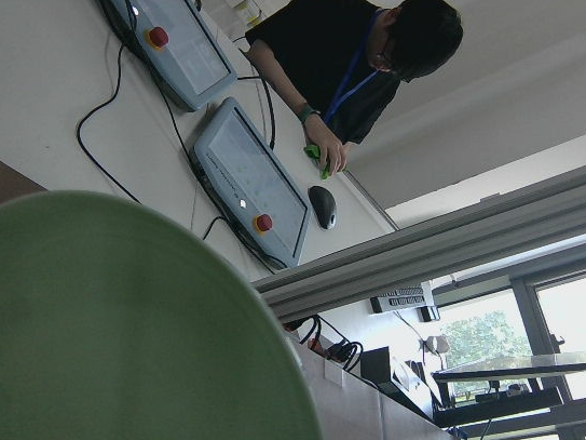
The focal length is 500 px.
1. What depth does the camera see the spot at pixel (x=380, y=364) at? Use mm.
1070 mm.
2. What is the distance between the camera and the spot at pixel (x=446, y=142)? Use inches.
96 in.
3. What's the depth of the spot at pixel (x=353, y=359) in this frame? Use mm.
951 mm.
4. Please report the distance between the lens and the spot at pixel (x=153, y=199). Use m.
0.71 m.
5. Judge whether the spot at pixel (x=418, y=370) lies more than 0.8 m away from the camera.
Yes.
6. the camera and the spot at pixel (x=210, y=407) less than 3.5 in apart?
No.
